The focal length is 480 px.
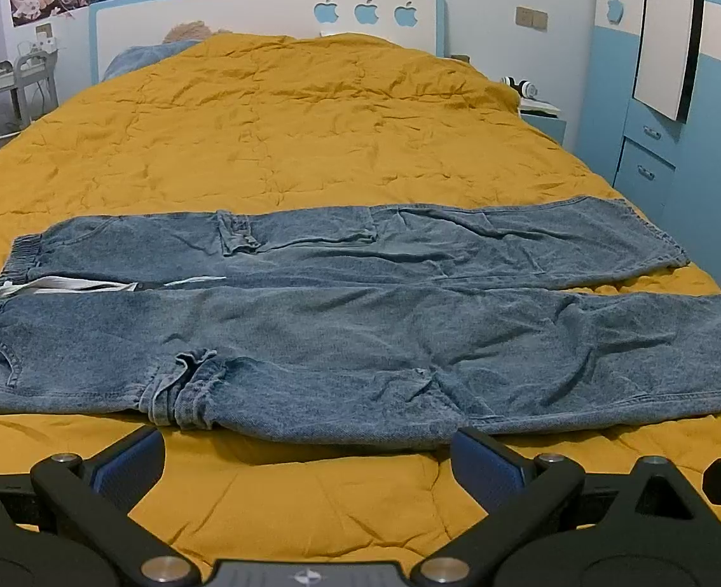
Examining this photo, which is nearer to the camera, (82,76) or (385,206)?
(385,206)

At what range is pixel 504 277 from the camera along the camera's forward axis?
563mm

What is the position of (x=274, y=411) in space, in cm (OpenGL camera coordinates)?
(-5.4, -7.4, -29.1)

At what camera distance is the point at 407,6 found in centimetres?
189.6

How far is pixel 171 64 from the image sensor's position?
1.437 m

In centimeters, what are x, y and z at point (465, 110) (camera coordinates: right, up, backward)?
(34.1, 57.9, -141.5)

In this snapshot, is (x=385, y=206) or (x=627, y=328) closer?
(x=627, y=328)

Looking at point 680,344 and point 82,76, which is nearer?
point 680,344

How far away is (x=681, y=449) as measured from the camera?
29.3cm

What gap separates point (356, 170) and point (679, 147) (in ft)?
5.184

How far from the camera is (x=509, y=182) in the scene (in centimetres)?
85.5

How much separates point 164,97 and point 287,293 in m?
1.183

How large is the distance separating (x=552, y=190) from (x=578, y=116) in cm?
190.9

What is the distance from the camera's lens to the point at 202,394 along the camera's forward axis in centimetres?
28.7

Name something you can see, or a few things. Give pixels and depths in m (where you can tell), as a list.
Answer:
- quilt (306, 115): 1.208 m
- blue wardrobe (706, 84)

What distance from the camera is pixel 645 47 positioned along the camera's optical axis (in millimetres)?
1665

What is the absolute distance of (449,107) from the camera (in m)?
1.407

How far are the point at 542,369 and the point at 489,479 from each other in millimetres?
309
